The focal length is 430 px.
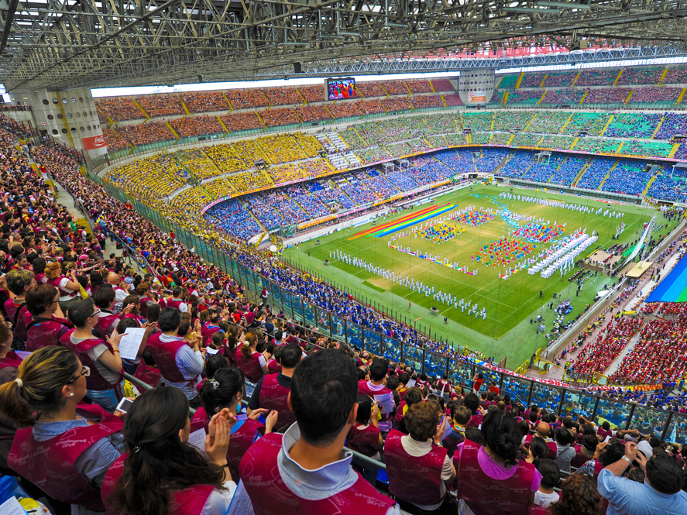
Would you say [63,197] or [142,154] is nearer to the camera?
[63,197]

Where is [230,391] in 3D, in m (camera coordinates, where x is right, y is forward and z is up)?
(-0.91, 3.43, -1.08)

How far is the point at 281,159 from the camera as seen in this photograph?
48506mm

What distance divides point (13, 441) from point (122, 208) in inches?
884

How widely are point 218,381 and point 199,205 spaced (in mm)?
35552

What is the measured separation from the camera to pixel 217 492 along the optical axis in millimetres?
2130

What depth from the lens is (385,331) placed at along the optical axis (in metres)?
20.7

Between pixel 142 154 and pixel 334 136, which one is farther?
pixel 334 136

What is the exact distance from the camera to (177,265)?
15.7 metres

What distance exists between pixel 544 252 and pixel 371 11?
2538cm

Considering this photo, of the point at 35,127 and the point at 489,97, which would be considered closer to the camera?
the point at 35,127

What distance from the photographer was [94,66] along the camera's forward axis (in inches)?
835

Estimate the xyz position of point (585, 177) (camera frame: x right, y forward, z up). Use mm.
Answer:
(28212, 50450, 9293)

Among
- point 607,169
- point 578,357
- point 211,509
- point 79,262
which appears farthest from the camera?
point 607,169

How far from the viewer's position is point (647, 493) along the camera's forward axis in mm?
3245

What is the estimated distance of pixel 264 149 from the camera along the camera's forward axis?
160ft

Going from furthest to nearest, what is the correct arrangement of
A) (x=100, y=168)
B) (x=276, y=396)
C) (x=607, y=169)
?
(x=607, y=169)
(x=100, y=168)
(x=276, y=396)

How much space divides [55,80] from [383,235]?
27087 millimetres

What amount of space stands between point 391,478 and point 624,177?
181 feet

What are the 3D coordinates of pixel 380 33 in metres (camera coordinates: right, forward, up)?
(1.71, 19.80, 10.35)

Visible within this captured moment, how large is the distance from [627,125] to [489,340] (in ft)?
152

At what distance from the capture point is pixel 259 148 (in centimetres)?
4835

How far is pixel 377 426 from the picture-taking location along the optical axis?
4556 mm
